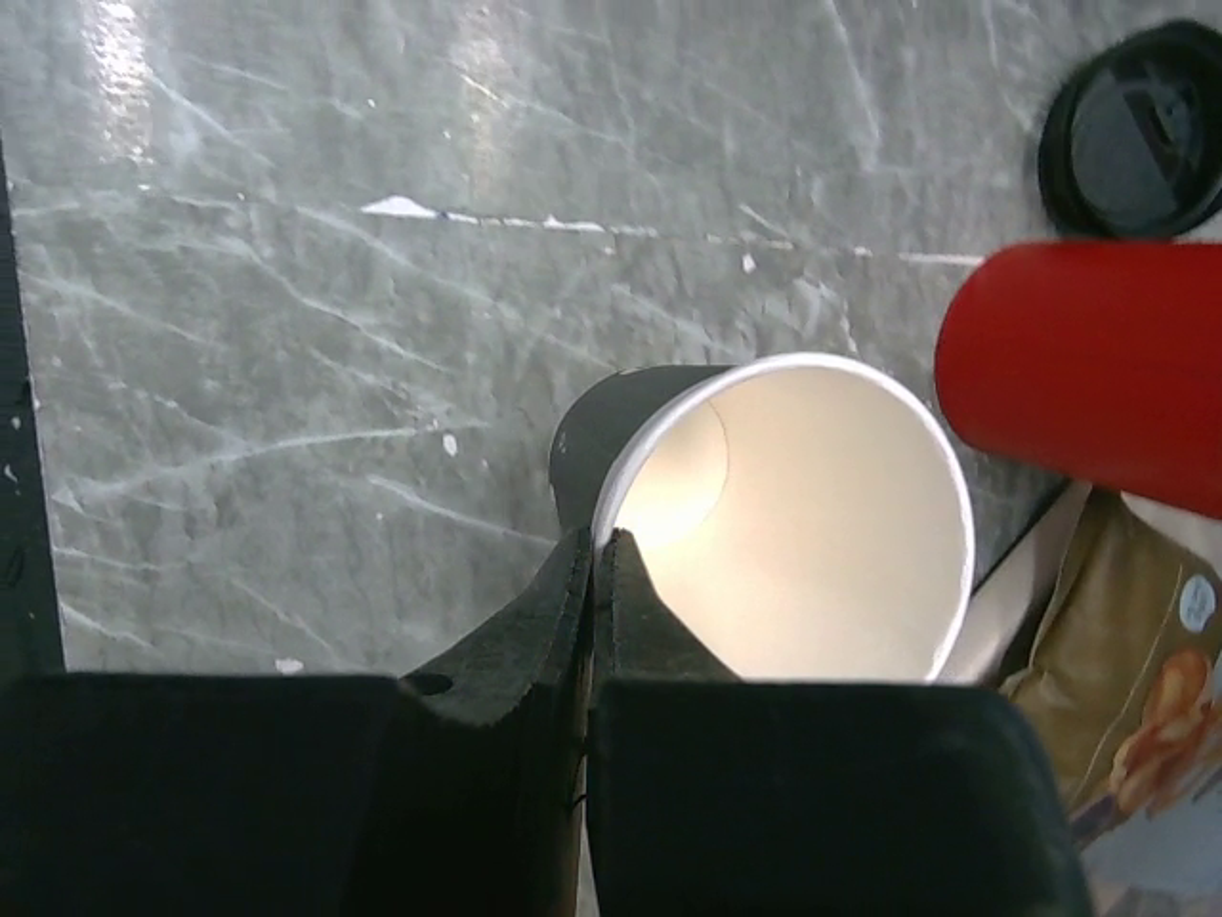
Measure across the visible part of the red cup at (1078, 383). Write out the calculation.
True size ~ 9.9 cm
Edge pixels: (1078, 243), (1078, 476)
Size in pixels = 476 - 243 = 233 px
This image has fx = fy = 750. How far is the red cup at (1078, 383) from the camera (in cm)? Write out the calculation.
Distance from the camera = focal length * true size / size in pixels = 750 * 9.9 / 233 = 31.9 cm
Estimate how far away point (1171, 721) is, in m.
0.37
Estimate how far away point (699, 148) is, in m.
0.29
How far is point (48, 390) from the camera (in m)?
0.24
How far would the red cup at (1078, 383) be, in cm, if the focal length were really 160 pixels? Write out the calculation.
Distance from the camera = focal length * true size / size in pixels = 160 * 9.9 / 233 = 6.8 cm
